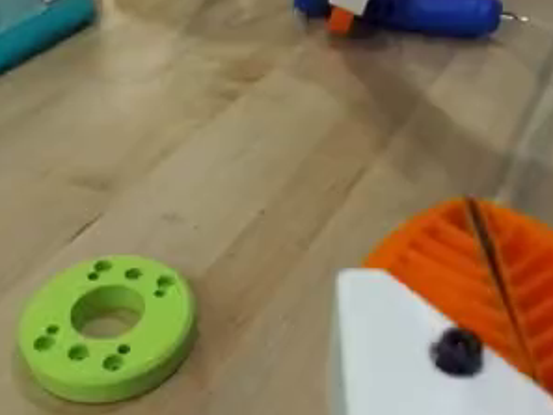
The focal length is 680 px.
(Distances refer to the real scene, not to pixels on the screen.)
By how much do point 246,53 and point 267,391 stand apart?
0.38 meters

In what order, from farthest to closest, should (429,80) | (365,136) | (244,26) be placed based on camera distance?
(244,26) → (429,80) → (365,136)

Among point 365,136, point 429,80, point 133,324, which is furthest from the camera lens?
point 429,80

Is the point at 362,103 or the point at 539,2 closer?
the point at 362,103

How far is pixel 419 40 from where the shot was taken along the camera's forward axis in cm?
66.0

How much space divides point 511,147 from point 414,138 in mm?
74

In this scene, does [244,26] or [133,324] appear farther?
[244,26]

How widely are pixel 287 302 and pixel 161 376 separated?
3.32 inches

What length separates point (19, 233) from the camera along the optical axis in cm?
44.3

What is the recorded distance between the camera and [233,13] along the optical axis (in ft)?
2.33

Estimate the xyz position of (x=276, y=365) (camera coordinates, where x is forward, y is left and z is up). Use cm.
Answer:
(35.7, 0.0, -8.3)

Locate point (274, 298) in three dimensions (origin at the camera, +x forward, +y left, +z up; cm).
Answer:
(39.3, 0.1, -5.3)

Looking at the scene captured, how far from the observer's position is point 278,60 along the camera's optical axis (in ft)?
2.05

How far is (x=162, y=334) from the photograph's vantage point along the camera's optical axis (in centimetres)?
35.0

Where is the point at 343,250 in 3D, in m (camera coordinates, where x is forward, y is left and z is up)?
(0.425, -0.042, -0.027)

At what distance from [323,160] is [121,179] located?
0.477 feet

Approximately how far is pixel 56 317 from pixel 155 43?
0.37 meters

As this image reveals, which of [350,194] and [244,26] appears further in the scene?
[244,26]

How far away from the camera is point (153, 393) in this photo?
34.5cm

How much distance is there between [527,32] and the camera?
2.202 ft

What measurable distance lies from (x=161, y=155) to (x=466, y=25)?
1.072 feet

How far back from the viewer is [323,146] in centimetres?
51.5

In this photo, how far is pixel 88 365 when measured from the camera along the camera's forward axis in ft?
1.10
